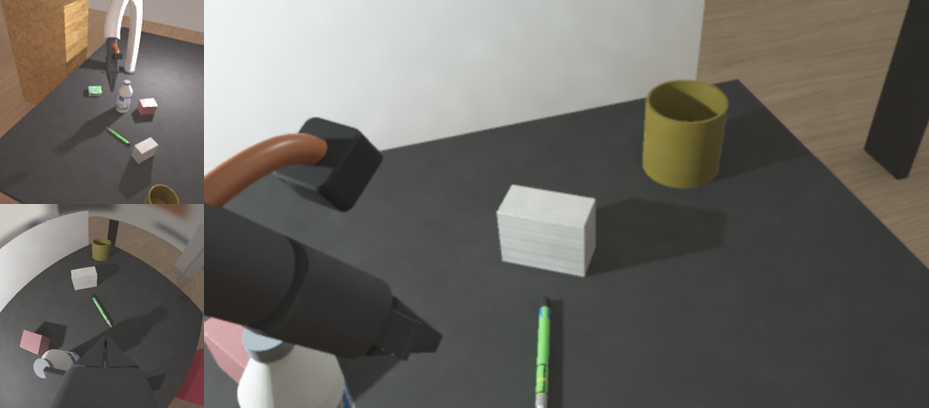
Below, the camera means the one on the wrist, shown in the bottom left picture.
(1) how much sideways and how much vertical for the gripper to target the pen at (x=101, y=310)
Reply in plain English.
Solution: The lateral and vertical move bringing the gripper in line with the pen at (x=101, y=310) is 16 mm to the left and 18 mm up.
(2) In this camera frame, is the block at (x=34, y=342) above or below where the gripper is pointing, i.e. should it move up or down? Reply in plain English.
Solution: In the camera picture, the jaws need to travel toward the block at (x=34, y=342) by going down.
(3) What's the horizontal offset of the mug at (x=101, y=250) from the tool tip in this view? Reply in plain English.
Solution: With respect to the gripper tips, the lateral displacement of the mug at (x=101, y=250) is 23 mm to the left.
(4) Along the approach vector, what's the offset from the TCP to the block at (x=34, y=342)? Reply in plain English.
Solution: To be level with the block at (x=34, y=342), the gripper must still advance 70 mm.
(5) how far forward along the gripper's pointing direction is the pen at (x=101, y=310) relative to the finger tips
Reply in plain English.
Solution: The forward distance from the fingertips along the gripper's pointing direction to the pen at (x=101, y=310) is 190 mm.
(6) Horizontal alignment with the block at (x=34, y=342) requires moving which way, left or right? Reply in plain English.
Solution: The lateral correction needed for the block at (x=34, y=342) is to the left.
(7) Along the approach vector, what's the offset from the TCP to the mug at (x=101, y=250)? Reply in plain English.
Solution: To be level with the mug at (x=101, y=250), the gripper must still advance 294 mm.
